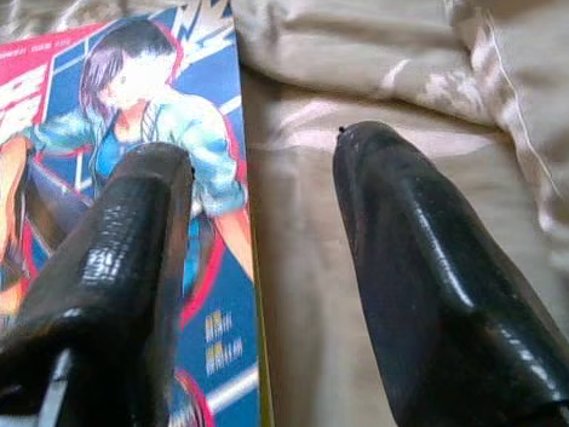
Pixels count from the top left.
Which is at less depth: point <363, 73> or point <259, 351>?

point <259, 351>

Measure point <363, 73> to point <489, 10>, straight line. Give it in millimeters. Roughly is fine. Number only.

53

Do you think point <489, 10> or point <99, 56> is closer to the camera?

point <489, 10>

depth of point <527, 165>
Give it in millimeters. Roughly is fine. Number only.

172

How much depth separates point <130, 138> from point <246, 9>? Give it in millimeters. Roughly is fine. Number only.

37

